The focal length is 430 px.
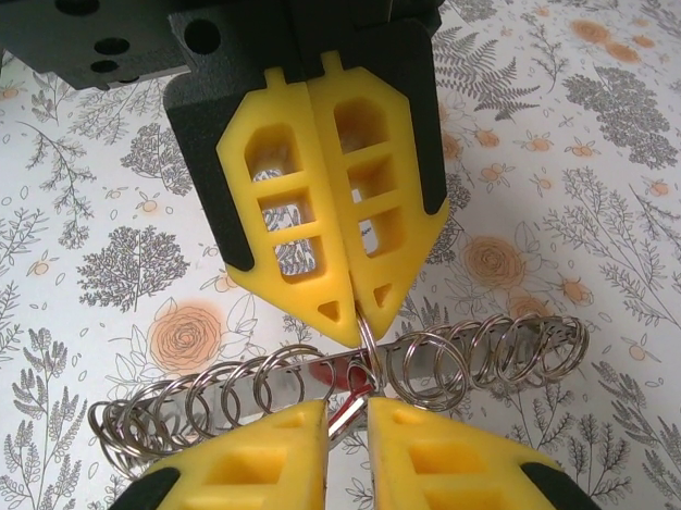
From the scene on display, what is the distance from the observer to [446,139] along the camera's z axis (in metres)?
0.336

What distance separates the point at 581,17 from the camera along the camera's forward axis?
45.1 centimetres

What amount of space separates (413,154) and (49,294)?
24.3 centimetres

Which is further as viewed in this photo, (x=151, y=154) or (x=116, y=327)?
(x=151, y=154)

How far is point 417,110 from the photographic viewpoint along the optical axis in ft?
0.291

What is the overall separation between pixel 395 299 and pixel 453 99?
30.7 centimetres

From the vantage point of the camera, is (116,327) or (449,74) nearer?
(116,327)

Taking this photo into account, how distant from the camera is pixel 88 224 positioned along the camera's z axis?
27.1 cm

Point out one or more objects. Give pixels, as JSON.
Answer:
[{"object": "keyring", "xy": [422, 371]}]

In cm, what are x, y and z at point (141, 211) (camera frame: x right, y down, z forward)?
(-13.0, -2.9, 27.9)

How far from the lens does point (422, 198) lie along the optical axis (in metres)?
0.095

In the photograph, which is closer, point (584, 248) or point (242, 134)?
point (242, 134)

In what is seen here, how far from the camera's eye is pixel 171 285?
0.253 metres

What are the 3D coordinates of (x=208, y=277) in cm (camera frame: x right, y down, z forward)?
(-8.0, 1.4, 25.7)

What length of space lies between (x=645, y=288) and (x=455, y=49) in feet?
0.880

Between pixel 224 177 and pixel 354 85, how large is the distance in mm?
31

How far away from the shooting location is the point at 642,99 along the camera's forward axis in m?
0.383

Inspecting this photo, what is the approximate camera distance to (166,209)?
0.281 meters
